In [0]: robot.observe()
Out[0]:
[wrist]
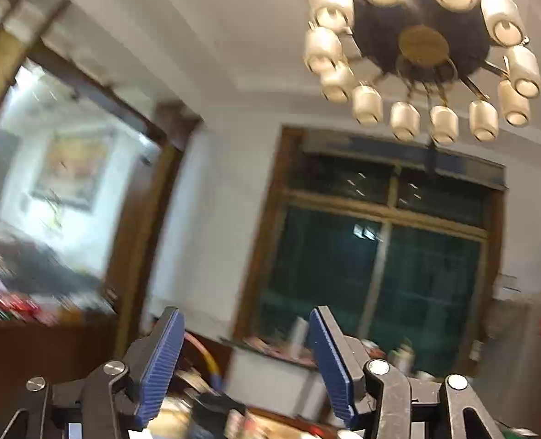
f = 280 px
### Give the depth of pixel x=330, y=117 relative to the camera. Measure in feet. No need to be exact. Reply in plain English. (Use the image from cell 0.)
It's roughly 7 feet from the lens.

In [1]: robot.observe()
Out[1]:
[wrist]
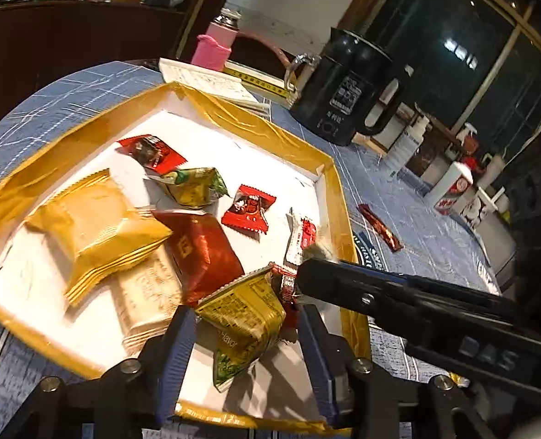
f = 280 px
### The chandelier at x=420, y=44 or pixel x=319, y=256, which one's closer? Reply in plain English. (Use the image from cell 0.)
The chandelier at x=420, y=44, by the look of it.

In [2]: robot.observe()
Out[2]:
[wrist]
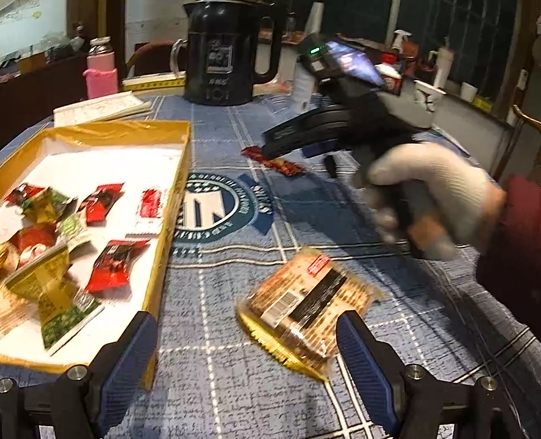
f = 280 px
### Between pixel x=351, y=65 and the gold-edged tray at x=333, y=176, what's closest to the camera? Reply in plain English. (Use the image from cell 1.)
The nearer one is the gold-edged tray at x=333, y=176.

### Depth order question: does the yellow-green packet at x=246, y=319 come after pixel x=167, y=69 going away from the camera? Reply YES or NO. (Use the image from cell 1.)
NO

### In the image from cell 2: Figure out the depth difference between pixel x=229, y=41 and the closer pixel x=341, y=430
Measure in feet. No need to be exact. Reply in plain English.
It's 1 foot deeper.

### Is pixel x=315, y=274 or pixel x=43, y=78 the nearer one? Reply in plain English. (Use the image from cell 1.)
Pixel x=315, y=274 sits closer.

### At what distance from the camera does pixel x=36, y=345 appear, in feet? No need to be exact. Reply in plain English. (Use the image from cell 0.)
I'd estimate 3 feet.

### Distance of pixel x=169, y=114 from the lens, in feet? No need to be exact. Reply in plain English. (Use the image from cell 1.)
That's 1 foot.

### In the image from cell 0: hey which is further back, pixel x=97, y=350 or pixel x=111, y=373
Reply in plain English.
Pixel x=97, y=350 is the more distant one.

